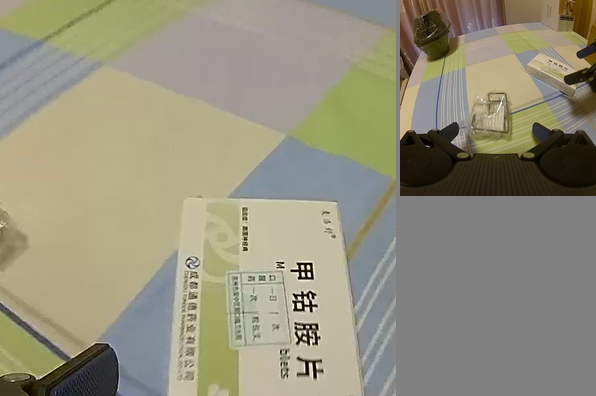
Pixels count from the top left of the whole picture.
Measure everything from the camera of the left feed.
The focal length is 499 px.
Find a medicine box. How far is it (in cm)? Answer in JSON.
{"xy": [265, 335], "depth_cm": 17.9}
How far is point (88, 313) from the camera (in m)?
0.21
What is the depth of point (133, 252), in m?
0.23
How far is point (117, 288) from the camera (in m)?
0.21
